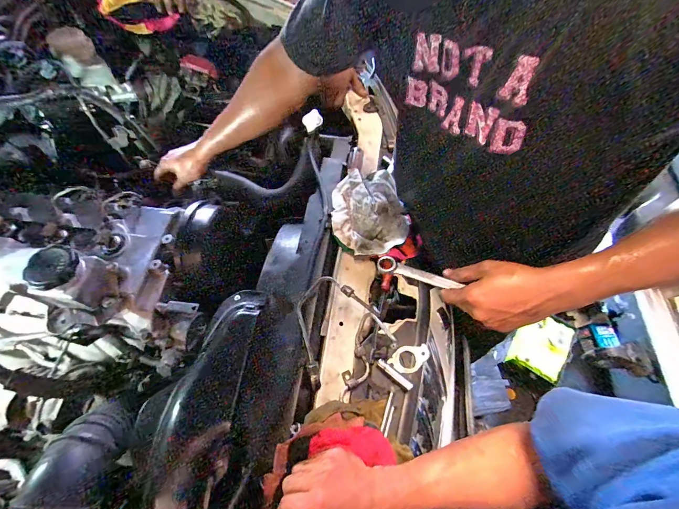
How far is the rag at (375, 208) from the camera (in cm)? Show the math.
Opposite edges: (378, 170), (378, 255)
Physical span ≈ 16.5 cm
Span in the image = 255 − 170 = 85 px
Focal length ≈ 320 px
Depth = focal length × physical span ÷ span in the image = 320 × 16.5 ÷ 85 = 62.1 cm
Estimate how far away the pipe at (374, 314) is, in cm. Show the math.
Opposite edges: (327, 275), (314, 389)
Physical span ≈ 17.9 cm
Span in the image = √((327 − 314)² + (389 − 275)²) = 115 px
Depth = focal length × physical span ÷ span in the image = 320 × 17.9 ÷ 115 = 49.8 cm
